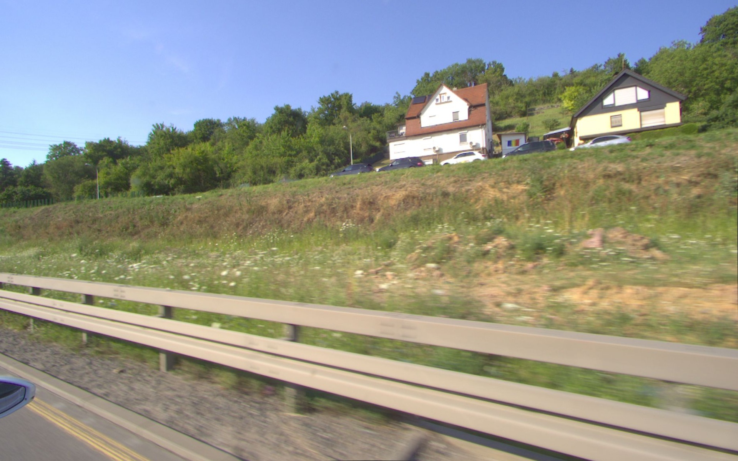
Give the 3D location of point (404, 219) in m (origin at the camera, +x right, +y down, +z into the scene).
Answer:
(2.02, -0.99, 22.04)

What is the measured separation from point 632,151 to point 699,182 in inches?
263

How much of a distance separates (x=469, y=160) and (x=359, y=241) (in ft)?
52.0

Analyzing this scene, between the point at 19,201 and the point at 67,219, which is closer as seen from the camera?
the point at 67,219

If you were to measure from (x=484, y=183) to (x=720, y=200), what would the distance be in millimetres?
11241

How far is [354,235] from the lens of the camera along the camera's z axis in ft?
72.7

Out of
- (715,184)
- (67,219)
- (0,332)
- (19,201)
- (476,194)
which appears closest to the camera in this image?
(0,332)

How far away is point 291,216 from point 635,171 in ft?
69.3

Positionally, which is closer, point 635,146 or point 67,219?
point 635,146

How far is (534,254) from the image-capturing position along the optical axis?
34.7 ft

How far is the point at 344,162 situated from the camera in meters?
65.8

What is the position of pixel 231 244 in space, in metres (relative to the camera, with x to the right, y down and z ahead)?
(-8.37, 0.42, 22.87)

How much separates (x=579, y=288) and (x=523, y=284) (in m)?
1.46

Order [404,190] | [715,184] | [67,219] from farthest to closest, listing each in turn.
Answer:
[67,219] → [404,190] → [715,184]

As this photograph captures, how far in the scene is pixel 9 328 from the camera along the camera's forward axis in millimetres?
6637

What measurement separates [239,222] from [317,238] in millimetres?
9095

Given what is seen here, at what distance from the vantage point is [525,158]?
87.6 ft

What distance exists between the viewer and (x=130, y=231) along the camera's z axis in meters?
31.1

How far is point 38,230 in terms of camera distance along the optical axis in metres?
37.4

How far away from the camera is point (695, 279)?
20.9ft

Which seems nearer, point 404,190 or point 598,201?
point 598,201

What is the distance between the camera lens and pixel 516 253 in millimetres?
10751

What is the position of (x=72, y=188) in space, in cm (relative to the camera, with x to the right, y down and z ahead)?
(-5775, -910, 7345)
